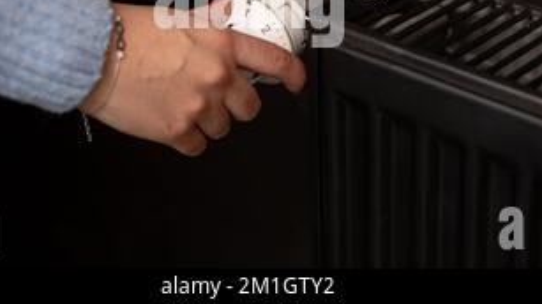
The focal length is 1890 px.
the white thermostatic valve head at <271, 20> observed depth ... 1.27 meters
